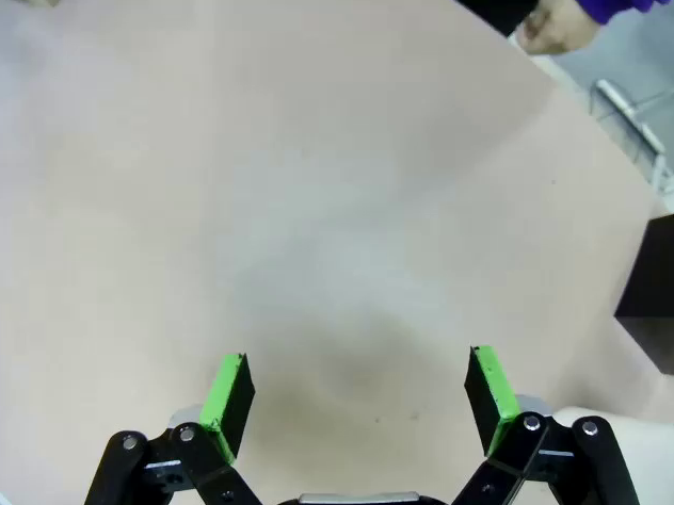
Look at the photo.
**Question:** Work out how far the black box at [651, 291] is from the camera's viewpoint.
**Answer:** approximately 9.7 in

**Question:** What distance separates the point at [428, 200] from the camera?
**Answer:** approximately 10.4 in

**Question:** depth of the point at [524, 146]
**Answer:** approximately 11.0 in

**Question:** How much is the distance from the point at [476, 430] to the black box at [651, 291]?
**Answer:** approximately 7.3 in

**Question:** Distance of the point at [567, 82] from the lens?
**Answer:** approximately 53.6 in

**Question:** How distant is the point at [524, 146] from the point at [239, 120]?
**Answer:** approximately 8.6 in

